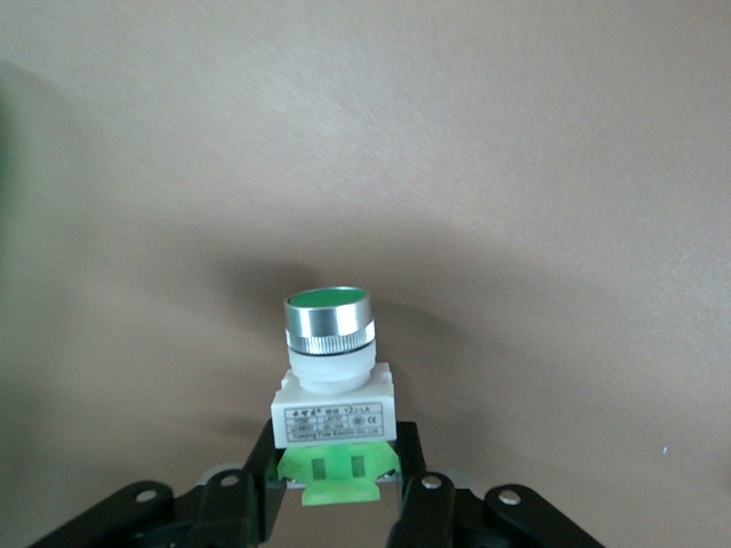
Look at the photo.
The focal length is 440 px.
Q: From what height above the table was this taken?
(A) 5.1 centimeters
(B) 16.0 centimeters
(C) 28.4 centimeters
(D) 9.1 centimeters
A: B
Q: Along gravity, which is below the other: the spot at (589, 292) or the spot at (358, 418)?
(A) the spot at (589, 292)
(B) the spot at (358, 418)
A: A
